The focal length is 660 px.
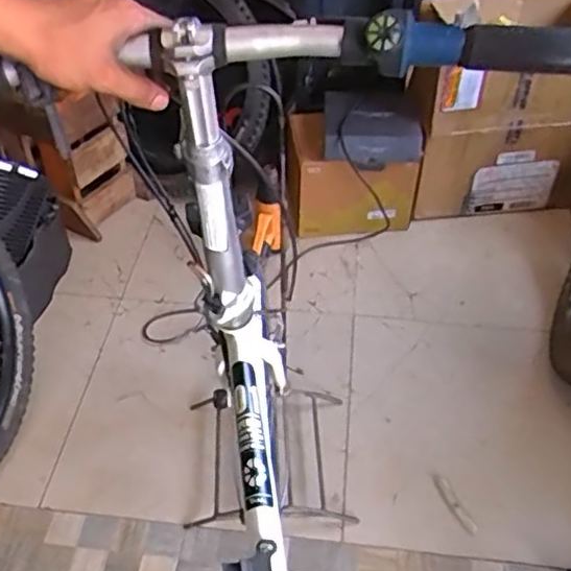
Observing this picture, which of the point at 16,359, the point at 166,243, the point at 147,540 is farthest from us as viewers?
the point at 166,243

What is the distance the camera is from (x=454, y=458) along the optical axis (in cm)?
132.5

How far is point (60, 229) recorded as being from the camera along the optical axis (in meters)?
1.76

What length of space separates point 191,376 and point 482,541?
0.69 metres

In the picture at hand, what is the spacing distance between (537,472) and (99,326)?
1.03m

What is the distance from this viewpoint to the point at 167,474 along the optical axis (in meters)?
1.29

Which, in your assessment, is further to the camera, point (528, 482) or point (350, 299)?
point (350, 299)

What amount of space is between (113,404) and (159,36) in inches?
42.26

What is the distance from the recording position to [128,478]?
1.29 m

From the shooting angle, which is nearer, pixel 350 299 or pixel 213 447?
pixel 213 447

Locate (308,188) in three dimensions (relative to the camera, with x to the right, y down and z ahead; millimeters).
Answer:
(57, -244, 1689)

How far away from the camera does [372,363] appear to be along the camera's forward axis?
1.48 metres

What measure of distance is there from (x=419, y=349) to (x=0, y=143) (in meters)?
1.22

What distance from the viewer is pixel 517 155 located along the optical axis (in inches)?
67.91

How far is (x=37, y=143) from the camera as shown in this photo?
5.536ft

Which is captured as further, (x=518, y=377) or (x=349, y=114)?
(x=349, y=114)

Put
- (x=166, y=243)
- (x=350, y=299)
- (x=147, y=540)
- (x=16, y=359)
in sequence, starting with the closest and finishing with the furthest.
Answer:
1. (x=147, y=540)
2. (x=16, y=359)
3. (x=350, y=299)
4. (x=166, y=243)

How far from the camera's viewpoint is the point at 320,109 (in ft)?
5.79

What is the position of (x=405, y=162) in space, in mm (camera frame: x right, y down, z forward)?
(284, -292, 1608)

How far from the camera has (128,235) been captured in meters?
1.83

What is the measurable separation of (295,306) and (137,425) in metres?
0.48

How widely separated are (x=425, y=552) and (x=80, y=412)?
30.82 inches

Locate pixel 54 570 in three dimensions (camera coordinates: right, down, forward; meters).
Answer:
(-0.421, 0.520, 1.146)
